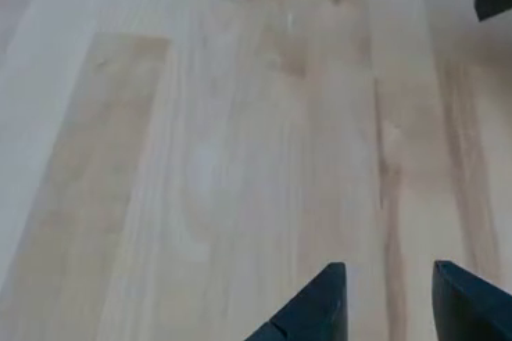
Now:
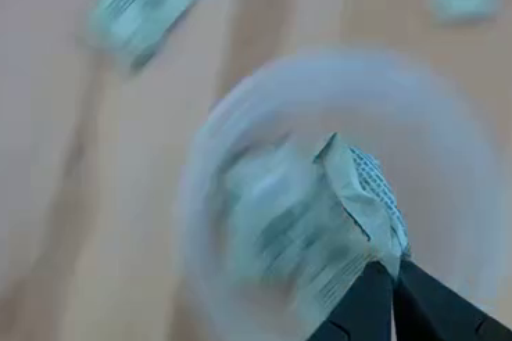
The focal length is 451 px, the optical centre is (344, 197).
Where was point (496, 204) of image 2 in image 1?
out of view
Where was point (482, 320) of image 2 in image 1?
on the gripper
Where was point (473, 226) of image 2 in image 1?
out of view
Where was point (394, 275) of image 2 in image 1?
on the gripper
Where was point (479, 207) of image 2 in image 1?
out of view
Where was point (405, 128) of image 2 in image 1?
out of view
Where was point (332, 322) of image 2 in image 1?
on the gripper
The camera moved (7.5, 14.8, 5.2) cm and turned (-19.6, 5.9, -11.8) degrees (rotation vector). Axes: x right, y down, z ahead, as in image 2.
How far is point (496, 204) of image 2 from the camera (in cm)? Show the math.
In image 1: out of view, so can't triangulate
Depth by eye ~ 21.5 cm
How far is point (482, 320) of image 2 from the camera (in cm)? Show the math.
In image 1: it moves with the camera, so can't triangulate
Depth by eye ~ 7.5 cm
